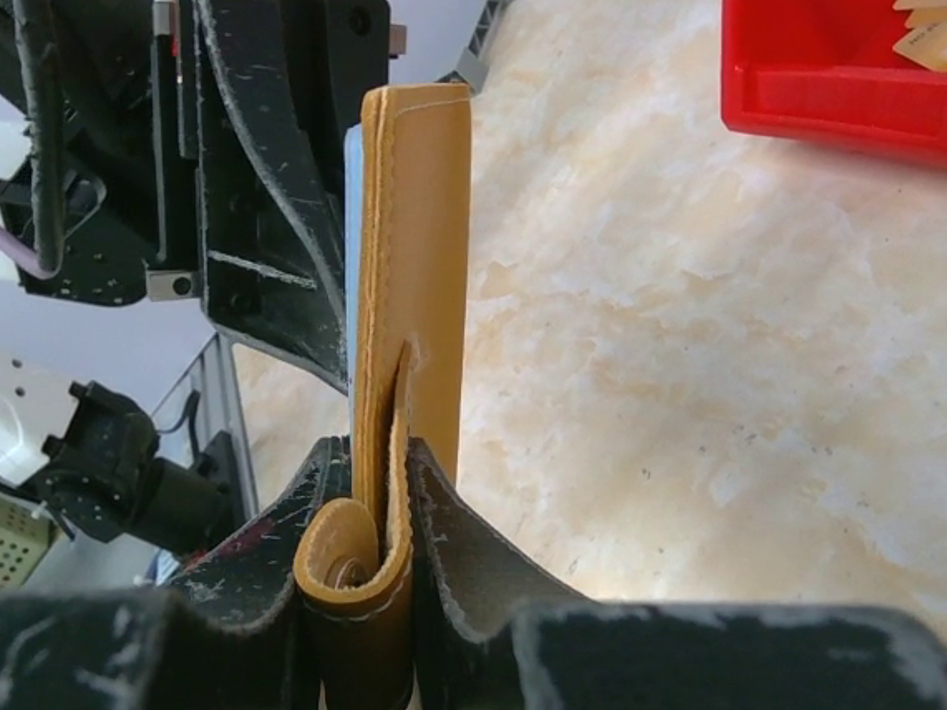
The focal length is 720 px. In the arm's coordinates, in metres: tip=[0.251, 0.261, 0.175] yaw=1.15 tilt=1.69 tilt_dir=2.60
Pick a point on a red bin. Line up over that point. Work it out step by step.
Red bin: at (821, 87)
Where the gripper would land: (748, 697)
Offset right in the picture ≈ 0.130 m
Offset up in the picture ≈ 0.175 m
Picture right, in the arm's axes = (cos(yaw), sin(yaw)) = (cos(1.15), sin(1.15)) = (0.408, 0.913)
Picture up, in the arm's axes = (-sin(yaw), cos(yaw)) = (-0.913, 0.408)
Move = offset right × picture right + offset up × picture up = 0.130 × (0.408, 0.913) + 0.175 × (-0.913, 0.408) = (-0.107, 0.190) m
New position = tip + move = (0.251, 0.261) + (-0.107, 0.190) = (0.144, 0.451) m
Length of the move = √((-0.107)² + 0.190²) = 0.218 m
Lined up already (within 0.02 m)? 0.218 ≥ 0.02, so no
